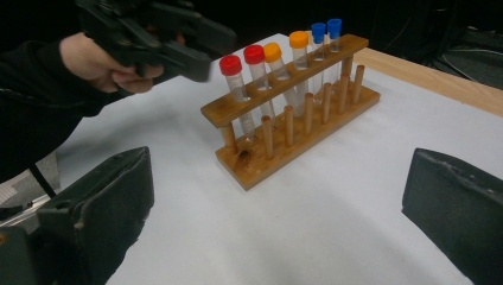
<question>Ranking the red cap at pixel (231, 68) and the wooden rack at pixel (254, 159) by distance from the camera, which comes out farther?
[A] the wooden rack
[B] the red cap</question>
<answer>A</answer>
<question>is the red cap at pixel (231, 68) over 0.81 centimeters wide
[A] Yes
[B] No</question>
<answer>A</answer>
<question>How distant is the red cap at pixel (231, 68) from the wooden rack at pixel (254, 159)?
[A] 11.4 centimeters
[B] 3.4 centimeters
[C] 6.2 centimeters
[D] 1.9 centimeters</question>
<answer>A</answer>
